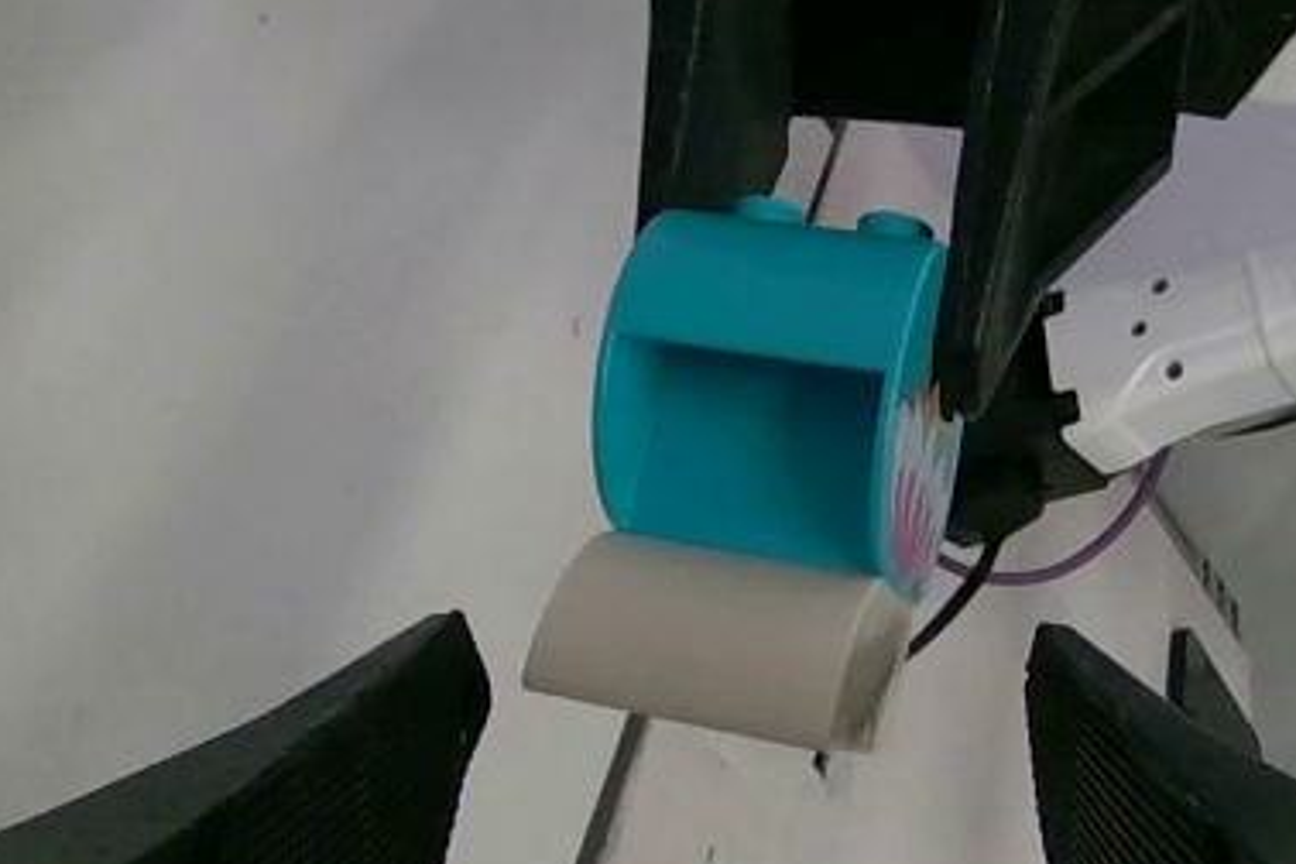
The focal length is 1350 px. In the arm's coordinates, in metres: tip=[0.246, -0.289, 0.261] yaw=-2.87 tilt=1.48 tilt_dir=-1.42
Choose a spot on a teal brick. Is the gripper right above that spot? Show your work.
Teal brick: pixel (752, 426)
Where the gripper would land: (744, 644)
Offset right in the image ≈ -0.014 m
Offset up in the image ≈ 0.017 m
Image right, in the arm's axes = (cos(yaw), sin(yaw)) = (cos(-2.87), sin(-2.87)) = (-0.963, -0.268)
Image up, in the arm's axes = (-sin(yaw), cos(yaw)) = (0.268, -0.963)
Move = offset right * image right + offset up * image up = -0.014 * (-0.963, -0.268) + 0.017 * (0.268, -0.963) = (0.018, -0.013) m
Target = tip + move = (0.246, -0.289) + (0.018, -0.013) = (0.264, -0.302) m
Distance to move = sqrt(0.018^2 + (-0.013)^2) = 0.022 m
Lined up (within 0.02 m)? 0.022 >= 0.02, so no
